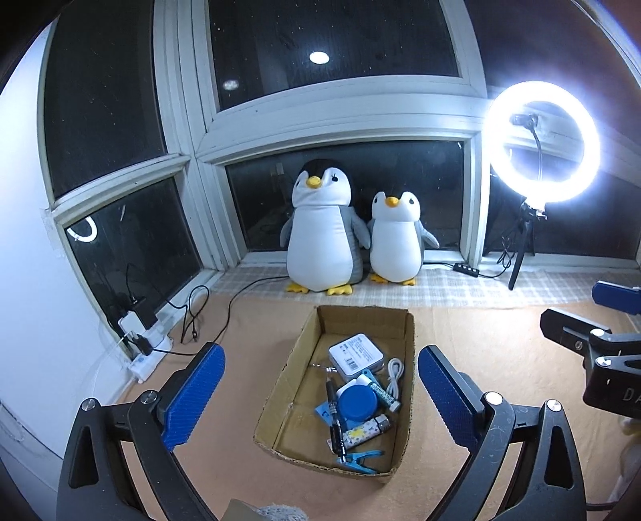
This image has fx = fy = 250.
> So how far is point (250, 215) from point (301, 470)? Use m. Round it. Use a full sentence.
The Euclidean distance from point (250, 215) to point (301, 470) measures 0.67 meters.
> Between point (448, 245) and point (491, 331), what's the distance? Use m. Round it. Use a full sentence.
The distance of point (448, 245) from point (491, 331) is about 0.30 meters.
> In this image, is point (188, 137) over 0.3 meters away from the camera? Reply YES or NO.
YES
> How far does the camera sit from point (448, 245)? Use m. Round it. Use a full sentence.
The z-distance from the camera to point (448, 245) is 0.60 meters.
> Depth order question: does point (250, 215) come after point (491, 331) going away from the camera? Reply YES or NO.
YES
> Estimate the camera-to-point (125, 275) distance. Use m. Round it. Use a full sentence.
In camera coordinates, point (125, 275) has a depth of 0.45 meters.
